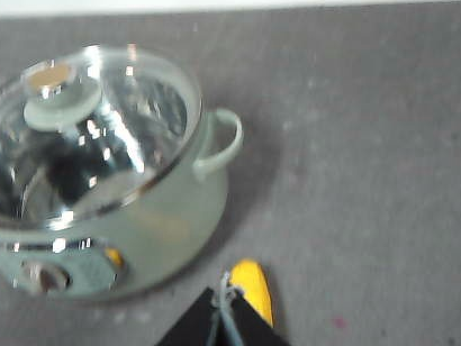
Q: In 3D, how far are the fingertips from the pot at (162, 225)? Tell me briefly.
A: roughly 305 mm
Q: In 3D, how far are the fingertips from the corn at (253, 288)? Tell me briefly.
A: roughly 316 mm
